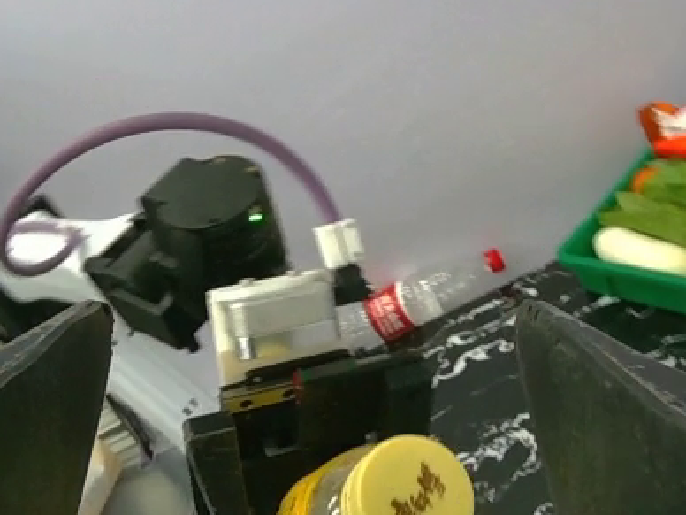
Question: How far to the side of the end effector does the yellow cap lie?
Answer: right by 2.1cm

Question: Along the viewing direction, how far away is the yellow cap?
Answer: 16.5cm

